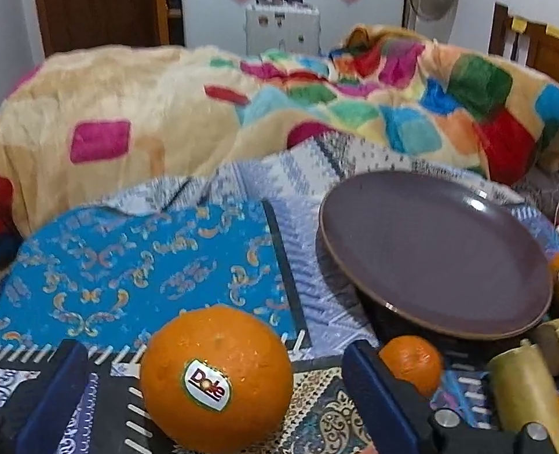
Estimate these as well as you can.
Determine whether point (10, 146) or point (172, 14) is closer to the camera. Point (10, 146) sits closer.
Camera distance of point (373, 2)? 181.4 centimetres from the camera.
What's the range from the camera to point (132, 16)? 199.0 centimetres, roughly.
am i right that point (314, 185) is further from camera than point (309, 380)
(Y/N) Y
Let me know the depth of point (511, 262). Looks like 24.5 centimetres.
